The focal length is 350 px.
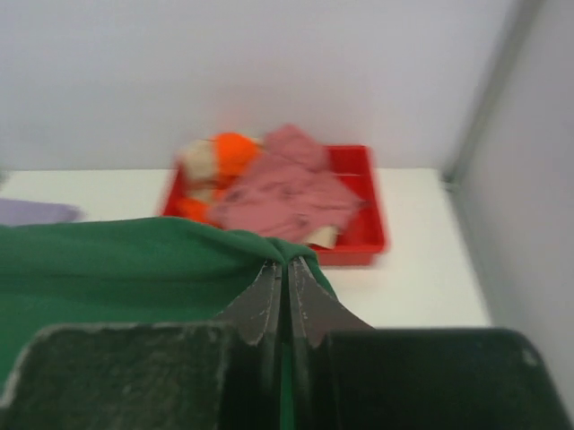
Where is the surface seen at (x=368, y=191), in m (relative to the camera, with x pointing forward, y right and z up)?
(0.729, 0.167, 0.060)

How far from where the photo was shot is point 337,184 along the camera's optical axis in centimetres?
76.1

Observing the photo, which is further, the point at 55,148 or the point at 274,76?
the point at 55,148

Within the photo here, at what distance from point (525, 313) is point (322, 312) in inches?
25.22

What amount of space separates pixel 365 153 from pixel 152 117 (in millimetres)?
481

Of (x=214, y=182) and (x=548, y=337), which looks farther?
(x=214, y=182)

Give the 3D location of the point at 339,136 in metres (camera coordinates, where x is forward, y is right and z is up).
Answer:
(0.788, 0.116, 0.188)

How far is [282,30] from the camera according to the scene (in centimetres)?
61.6

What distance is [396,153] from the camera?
32.11 inches

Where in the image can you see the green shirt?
(134,264)

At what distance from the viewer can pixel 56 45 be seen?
2.145 feet

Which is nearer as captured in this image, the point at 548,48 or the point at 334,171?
the point at 548,48

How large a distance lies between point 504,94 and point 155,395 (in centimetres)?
78.2

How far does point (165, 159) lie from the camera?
86.8cm

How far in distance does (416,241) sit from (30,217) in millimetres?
820

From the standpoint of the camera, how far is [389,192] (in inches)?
31.61

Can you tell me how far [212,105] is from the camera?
742 mm

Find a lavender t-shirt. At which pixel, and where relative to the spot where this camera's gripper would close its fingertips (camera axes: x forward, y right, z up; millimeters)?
(36, 211), offset (604, -546, 35)

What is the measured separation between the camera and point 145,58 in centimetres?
66.8
